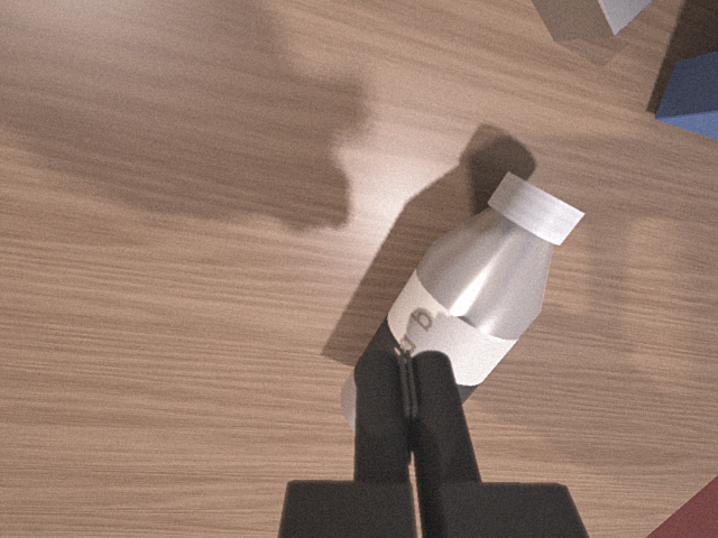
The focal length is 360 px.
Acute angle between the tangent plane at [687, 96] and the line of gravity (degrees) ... 0
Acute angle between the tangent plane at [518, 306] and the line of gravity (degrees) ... 66
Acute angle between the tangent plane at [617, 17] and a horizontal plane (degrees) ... 1
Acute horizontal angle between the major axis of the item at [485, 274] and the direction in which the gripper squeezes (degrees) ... 63
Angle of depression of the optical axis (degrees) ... 60
